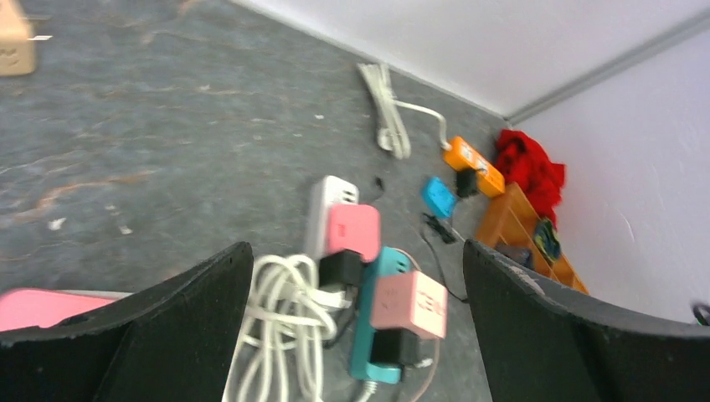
Give the depth of the pink adaptor at (352,230) relative to the camera. [inches] Roughly is fine. Just the number. 16
What is the distance between the camera and the black plug at (393,345)? [inches] Roughly is fine. Just the number. 15
Estimate how far from the lens the surface at (478,73) is. [inches] Roughly is fine. Just the number. 31
Who's closer to the camera, the surface at (110,279) or the surface at (642,286)? surface at (110,279)
Which is farther away in this picture, the surface at (280,205) or the surface at (570,222)? surface at (570,222)
What's the distance from my viewpoint to the surface at (210,203)? [inches] Roughly is fine. Just the number. 15
What depth does the camera see the surface at (619,143) at? [inches] Roughly is fine. Just the number. 32
Please estimate how far the surface at (619,143) lies from the black plug at (393,345). [inches] Roughly is fine. Just the number. 30
